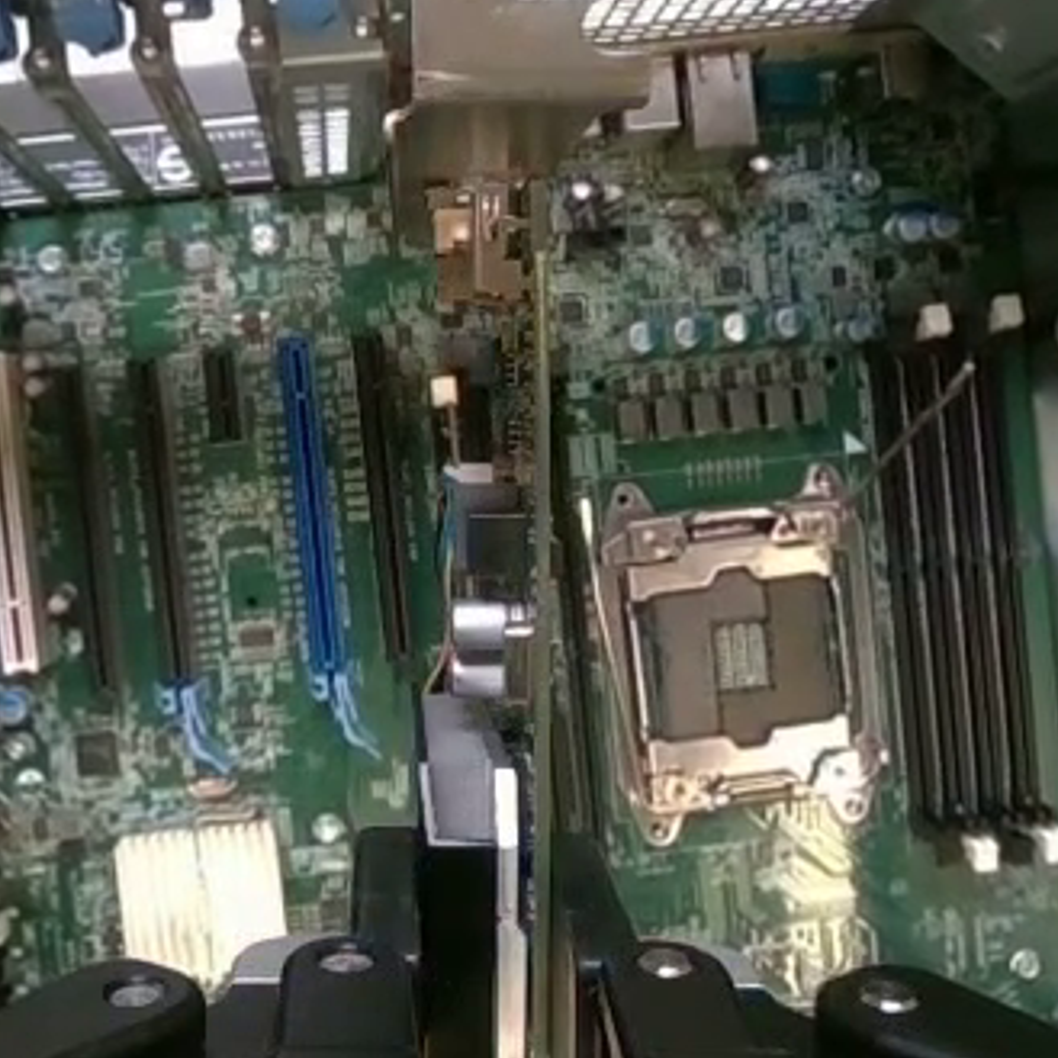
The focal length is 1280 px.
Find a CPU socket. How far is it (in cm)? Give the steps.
Position in the image: (731, 609)
Endpoints: (719, 509), (757, 799)
Size in the image = √((757 − 719)² + (799 − 509)²) = 292 px
Real size ≈ 8.2 cm
Depth = focal length × real size / size in the image = 1280 × 8.2 / 292 = 35.9 cm
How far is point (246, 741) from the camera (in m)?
0.35
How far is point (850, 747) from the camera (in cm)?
35.5
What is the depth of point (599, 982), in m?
0.11
